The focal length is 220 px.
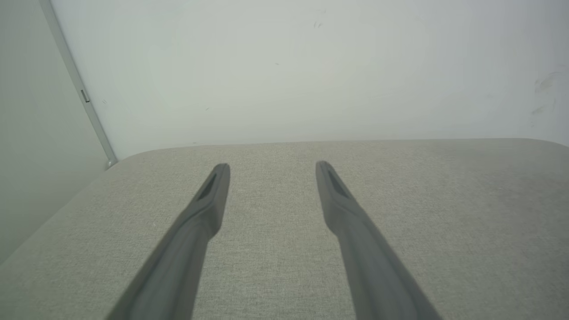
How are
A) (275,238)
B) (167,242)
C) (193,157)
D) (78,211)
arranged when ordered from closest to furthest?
(167,242)
(275,238)
(78,211)
(193,157)

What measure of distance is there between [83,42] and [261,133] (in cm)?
53.4

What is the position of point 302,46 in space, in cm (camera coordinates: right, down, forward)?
(5.2, -28.0, 57.0)

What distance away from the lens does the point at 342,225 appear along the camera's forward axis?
0.074m

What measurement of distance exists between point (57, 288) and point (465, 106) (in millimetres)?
961

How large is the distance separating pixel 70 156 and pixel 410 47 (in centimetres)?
96.4

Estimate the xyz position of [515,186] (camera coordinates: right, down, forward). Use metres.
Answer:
(0.375, 0.055, 0.329)

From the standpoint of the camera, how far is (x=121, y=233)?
0.919 feet

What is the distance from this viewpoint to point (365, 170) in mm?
383

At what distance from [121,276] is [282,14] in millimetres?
595

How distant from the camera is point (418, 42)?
1.856 feet

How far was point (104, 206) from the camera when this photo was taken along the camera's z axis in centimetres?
33.5

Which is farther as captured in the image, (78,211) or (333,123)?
(333,123)

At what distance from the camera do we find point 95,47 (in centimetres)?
56.2

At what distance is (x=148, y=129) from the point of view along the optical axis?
683mm

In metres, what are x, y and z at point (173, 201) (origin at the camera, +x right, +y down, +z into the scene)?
(-0.166, 0.074, 0.331)

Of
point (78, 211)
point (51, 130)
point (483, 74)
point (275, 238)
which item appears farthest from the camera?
point (483, 74)

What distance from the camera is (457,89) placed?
0.627m

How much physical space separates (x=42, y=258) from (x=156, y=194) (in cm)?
15.3

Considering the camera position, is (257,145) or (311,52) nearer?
(257,145)

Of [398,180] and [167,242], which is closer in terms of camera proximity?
[167,242]

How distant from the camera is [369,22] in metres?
0.544

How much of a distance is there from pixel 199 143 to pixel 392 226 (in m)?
0.605
